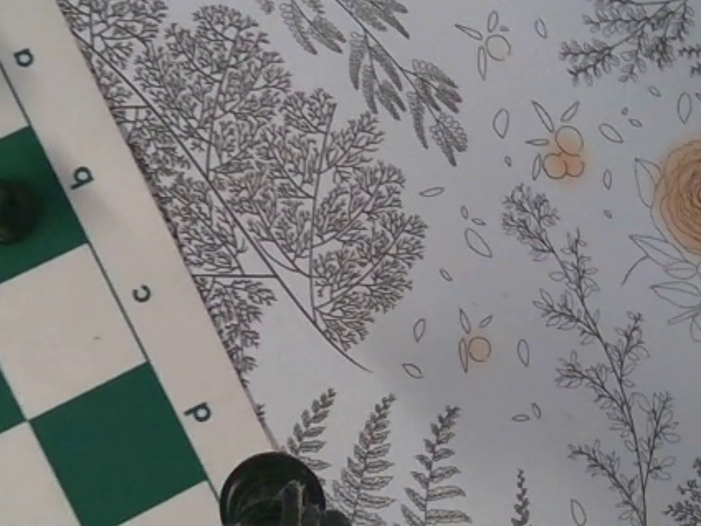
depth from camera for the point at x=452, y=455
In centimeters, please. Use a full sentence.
In camera coordinates, the point at x=452, y=455 has a depth of 21.2cm.
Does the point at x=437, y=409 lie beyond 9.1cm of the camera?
Yes.
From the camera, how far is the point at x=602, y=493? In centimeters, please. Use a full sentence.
Seen from the camera, the point at x=602, y=493 lies at a depth of 22.2cm.
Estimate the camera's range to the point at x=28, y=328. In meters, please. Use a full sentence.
Measured from the camera, the point at x=28, y=328 is 0.186m away.
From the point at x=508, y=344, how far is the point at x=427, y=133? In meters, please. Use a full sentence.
The direct distance between the point at x=508, y=344 and the point at x=427, y=133 works out to 0.069m.
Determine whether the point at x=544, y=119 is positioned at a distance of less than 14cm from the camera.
No.
